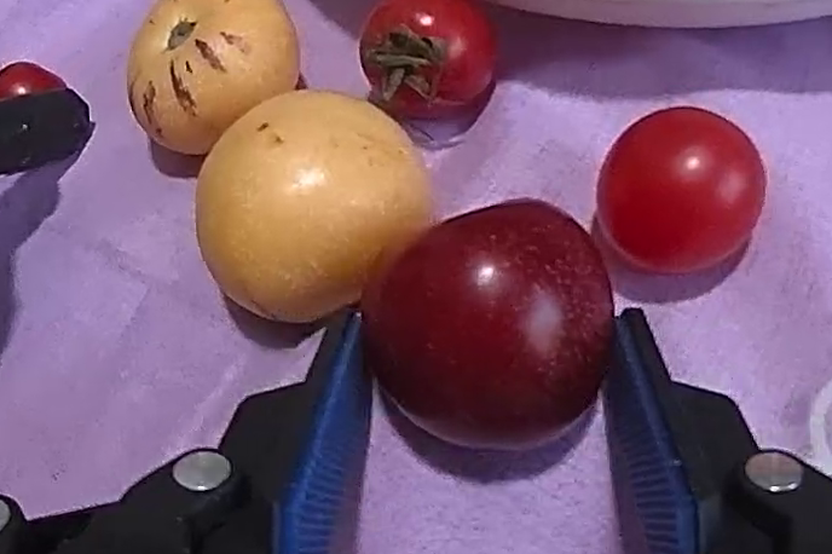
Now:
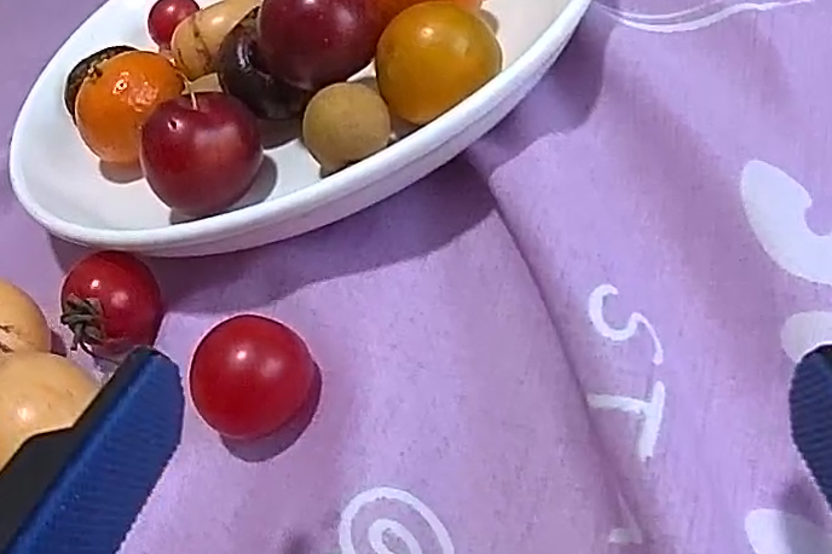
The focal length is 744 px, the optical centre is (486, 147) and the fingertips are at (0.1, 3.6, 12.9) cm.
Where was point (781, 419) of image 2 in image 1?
out of view
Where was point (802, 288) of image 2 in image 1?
out of view
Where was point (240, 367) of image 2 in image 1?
[691, 178]
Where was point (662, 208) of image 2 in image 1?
out of view
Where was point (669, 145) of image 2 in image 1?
out of view
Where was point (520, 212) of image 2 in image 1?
out of view
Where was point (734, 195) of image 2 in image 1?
out of view
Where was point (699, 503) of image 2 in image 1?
out of view
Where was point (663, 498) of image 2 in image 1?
out of view
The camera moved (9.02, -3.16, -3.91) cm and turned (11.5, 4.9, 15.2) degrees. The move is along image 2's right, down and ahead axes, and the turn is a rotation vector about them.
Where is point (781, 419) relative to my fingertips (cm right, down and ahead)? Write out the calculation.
Match in image 1: out of view, so can't triangulate
Estimated depth ≈ 14.0 cm
Right of the camera ≈ 6.2 cm
Down from the camera ≈ 5.7 cm
From the fingertips = (right, down, depth) - fingertips = (6.2, 5.7, 14.0) - (0.1, 3.6, 12.9) = (6.1, 2.1, 1.1) cm
Would closing now pinch that exact spot? no
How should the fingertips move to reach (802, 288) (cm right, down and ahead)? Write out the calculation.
Match in image 1: out of view, so can't triangulate
Estimated depth ≈ 16.0 cm
Right of the camera ≈ 7.4 cm
Down from the camera ≈ 3.3 cm
From the fingertips = (right, down, depth) - fingertips = (7.4, 3.3, 16.0) - (0.1, 3.6, 12.9) = (7.3, -0.3, 3.1) cm
Would closing now pinch that exact spot? no
